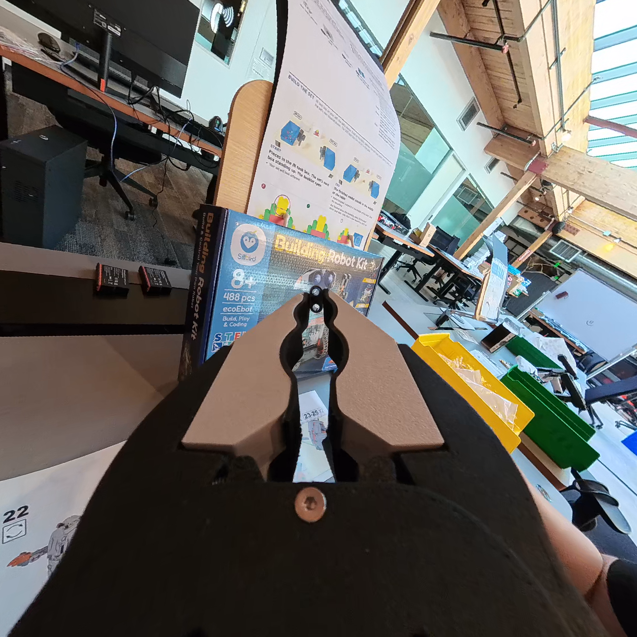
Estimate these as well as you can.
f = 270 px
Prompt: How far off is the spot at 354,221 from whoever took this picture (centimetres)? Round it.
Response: Roughly 51 centimetres.

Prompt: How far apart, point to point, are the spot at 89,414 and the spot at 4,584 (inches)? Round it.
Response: Roughly 5 inches.

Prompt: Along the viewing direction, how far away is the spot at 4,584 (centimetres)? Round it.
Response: Roughly 18 centimetres.

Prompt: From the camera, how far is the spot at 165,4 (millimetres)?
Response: Roughly 1003 millimetres.

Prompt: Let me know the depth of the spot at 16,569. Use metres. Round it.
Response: Roughly 0.18 metres.

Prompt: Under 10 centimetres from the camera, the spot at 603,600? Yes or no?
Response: No.

